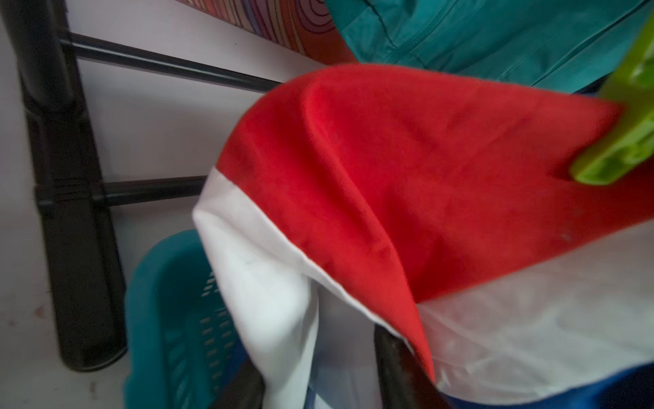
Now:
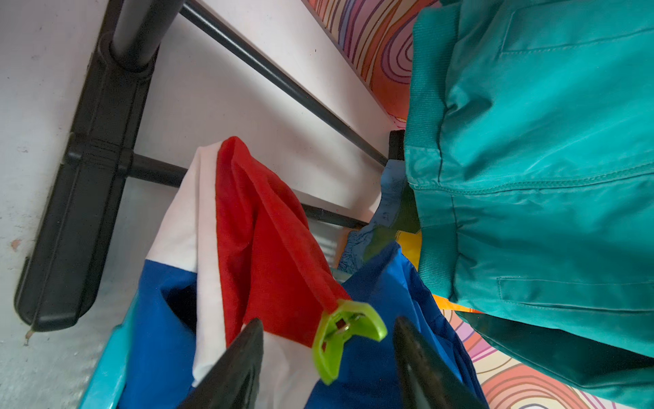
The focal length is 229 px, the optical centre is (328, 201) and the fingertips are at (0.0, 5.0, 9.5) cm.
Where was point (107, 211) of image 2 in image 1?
[104, 242]
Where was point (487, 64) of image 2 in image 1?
out of view
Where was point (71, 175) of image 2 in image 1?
[52, 222]
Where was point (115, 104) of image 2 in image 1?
[61, 144]
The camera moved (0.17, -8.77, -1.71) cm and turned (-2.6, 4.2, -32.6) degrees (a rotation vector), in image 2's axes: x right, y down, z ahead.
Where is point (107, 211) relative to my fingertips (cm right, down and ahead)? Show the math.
In image 1: (104, 242)
Lens distortion: small
Corrected for the turn = (104, 242) rotated by (2.6, -4.2, 32.6) degrees = (85, 92)
Parallax in y = 92 - 211 = -119 px
Pixels from centre = 92 - 201 = -109 px
Depth = (focal length × move down - pixels from centre × move ahead) / parallax = (229 × (-8.77) - (-109) × (-1.71)) / (-119) = (-2008.33 - 186.39) / (-119) = -2194.72 / (-119) = 18.4 cm
Right of the camera = (x - centre x) × depth / focal length = (107 - 328) × 18.4 / 229 = -17.8 cm
Down from the camera = (y - centre y) × depth / focal length = (211 - 201) × 18.4 / 229 = 0.8 cm
Offset = (right, down, depth) - fingertips = (-17.8, 0.8, 18.4) - (0.0, 5.0, 9.5) = (-17.8, -4.2, 8.9) cm
Between the fingers? no
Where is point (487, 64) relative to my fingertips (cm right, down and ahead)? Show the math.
In image 1: out of view, so can't triangulate
Depth ≈ 15.9 cm
Right of the camera ≈ 11.1 cm
Down from the camera ≈ -8.9 cm
Offset = (right, down, depth) - fingertips = (11.1, -8.9, 15.9) - (0.0, 5.0, 9.5) = (11.1, -13.9, 6.4) cm
Between the fingers? no
